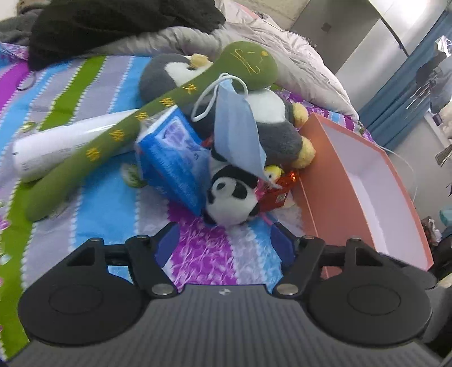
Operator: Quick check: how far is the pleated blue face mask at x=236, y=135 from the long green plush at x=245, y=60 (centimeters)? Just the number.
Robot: 19
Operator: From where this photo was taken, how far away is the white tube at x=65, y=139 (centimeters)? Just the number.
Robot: 20
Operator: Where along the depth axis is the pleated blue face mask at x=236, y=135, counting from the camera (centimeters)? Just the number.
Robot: 19
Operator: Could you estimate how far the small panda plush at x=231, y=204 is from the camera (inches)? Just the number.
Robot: 9
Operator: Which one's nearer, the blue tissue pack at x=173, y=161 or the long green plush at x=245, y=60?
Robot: blue tissue pack
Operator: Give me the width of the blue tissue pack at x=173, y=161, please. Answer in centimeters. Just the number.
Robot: 11
